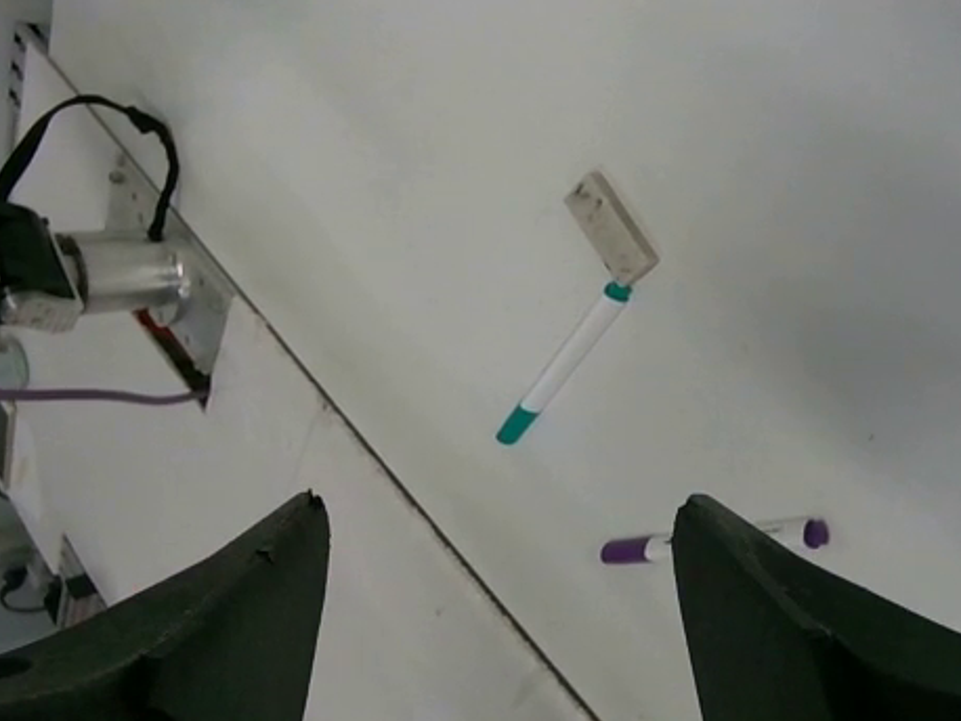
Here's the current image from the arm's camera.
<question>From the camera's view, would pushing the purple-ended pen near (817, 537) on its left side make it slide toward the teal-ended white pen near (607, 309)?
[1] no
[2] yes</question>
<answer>1</answer>
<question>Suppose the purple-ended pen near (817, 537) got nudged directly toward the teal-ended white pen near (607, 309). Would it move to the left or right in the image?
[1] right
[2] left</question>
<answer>2</answer>
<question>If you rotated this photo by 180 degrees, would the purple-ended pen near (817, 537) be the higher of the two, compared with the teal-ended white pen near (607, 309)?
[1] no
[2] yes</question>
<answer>2</answer>
